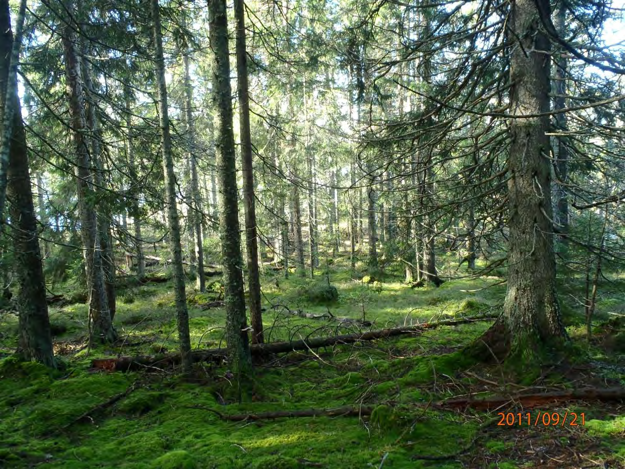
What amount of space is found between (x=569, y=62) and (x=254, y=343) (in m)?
14.9

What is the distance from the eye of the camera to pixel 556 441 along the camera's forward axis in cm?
358

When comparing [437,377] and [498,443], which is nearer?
[498,443]

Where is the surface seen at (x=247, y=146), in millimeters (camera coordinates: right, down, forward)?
(-1502, -2030, 8281)

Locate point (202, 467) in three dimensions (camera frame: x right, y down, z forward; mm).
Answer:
(-1094, 2311, 3561)

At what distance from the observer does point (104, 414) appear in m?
5.25

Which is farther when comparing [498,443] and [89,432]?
[89,432]

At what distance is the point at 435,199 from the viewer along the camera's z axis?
23.7ft

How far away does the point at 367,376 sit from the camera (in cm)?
607

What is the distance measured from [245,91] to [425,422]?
697 cm

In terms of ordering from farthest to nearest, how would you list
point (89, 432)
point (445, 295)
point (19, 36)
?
point (445, 295)
point (89, 432)
point (19, 36)

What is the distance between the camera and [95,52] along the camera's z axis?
10219 millimetres

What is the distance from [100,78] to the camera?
14086 millimetres

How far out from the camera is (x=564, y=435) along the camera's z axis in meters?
3.67

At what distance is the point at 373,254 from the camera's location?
20.5 metres

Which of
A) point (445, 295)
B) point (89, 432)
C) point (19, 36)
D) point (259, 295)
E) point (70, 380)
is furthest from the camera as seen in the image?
point (445, 295)

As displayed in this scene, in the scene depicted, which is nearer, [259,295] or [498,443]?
[498,443]

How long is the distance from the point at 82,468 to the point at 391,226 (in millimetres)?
6968

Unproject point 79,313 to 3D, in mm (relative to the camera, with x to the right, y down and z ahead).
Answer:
(-9091, 3072, 14023)

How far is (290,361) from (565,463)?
5.05 m

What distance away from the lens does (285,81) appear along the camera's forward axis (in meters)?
15.5

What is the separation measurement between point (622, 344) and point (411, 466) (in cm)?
496

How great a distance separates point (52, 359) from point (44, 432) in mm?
2592
